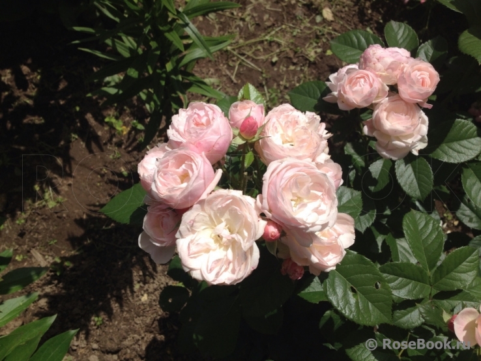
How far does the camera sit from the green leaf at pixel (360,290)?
384 millimetres

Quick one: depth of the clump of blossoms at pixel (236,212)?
309 millimetres

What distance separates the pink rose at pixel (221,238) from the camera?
321 millimetres

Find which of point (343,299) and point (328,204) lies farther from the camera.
point (343,299)

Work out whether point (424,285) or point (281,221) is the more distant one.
point (424,285)

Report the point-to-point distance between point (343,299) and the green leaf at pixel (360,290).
16 millimetres

